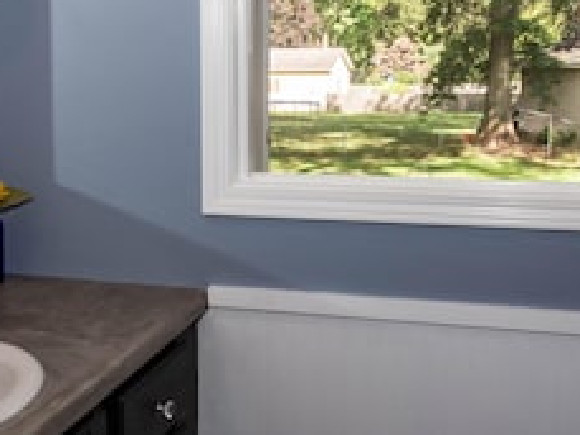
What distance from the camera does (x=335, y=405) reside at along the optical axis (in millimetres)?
2002

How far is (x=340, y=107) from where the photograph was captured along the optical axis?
204 cm

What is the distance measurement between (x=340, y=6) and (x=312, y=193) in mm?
434

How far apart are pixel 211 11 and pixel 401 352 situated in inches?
34.1

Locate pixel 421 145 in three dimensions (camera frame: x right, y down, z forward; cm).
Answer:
(30, -17, 201)

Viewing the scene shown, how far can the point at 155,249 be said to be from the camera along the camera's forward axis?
6.66ft

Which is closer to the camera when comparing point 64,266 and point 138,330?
point 138,330

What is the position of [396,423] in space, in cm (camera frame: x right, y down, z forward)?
(23, 46, 198)

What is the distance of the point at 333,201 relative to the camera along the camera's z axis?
6.40 ft

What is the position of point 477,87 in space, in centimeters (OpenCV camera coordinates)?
(41, -29, 197)

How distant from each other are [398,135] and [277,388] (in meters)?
0.65

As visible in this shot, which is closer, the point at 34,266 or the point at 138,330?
the point at 138,330

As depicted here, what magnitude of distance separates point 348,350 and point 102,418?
2.20 ft

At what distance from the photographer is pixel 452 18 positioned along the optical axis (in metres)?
1.95

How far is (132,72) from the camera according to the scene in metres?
1.97

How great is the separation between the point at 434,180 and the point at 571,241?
31 centimetres

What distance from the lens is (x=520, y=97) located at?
1.96 m

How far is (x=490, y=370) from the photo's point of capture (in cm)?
193

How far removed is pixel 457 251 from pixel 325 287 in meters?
0.30

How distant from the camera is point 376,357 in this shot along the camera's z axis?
77.5 inches
